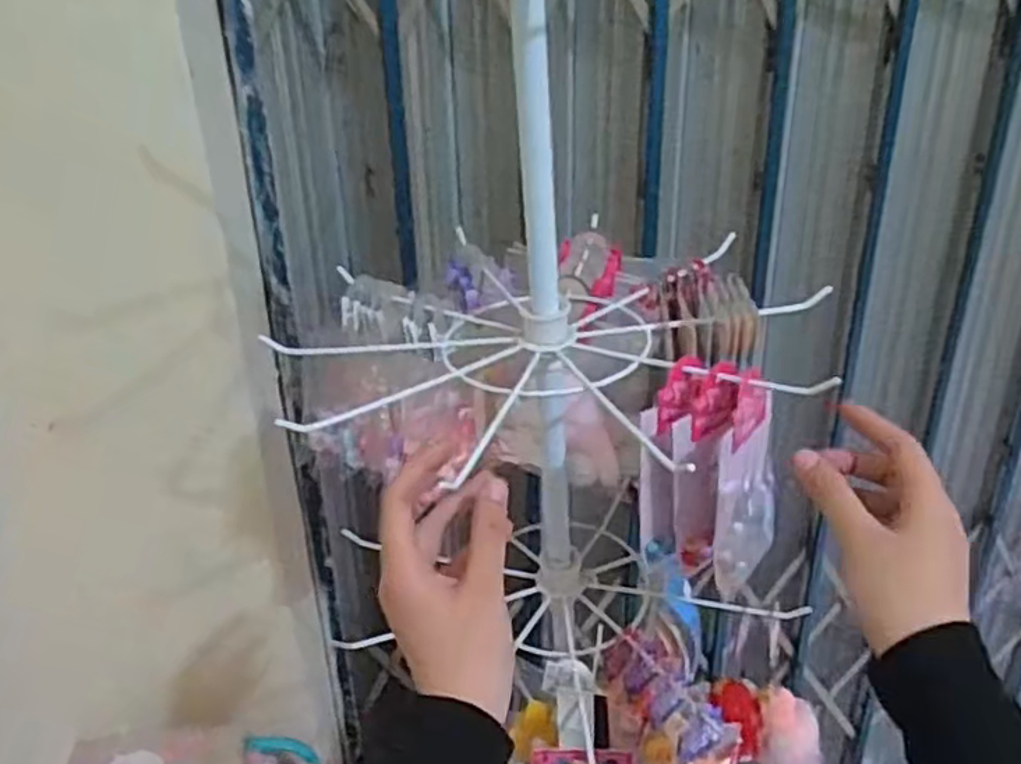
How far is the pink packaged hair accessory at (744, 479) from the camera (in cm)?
54.3
